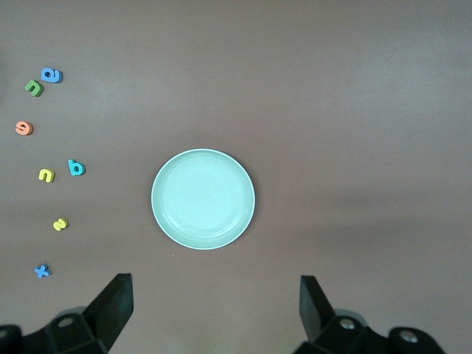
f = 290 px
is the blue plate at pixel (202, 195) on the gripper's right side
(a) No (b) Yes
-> (a) No
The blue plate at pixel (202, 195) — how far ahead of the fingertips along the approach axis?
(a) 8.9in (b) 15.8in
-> (b) 15.8in
